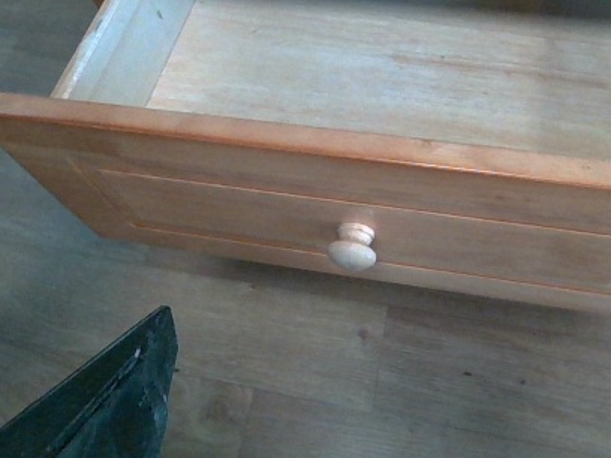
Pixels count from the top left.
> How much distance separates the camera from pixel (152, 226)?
37 cm.
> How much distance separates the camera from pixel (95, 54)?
34 cm.
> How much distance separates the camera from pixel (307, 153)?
25 cm.
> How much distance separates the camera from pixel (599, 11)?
39 cm.
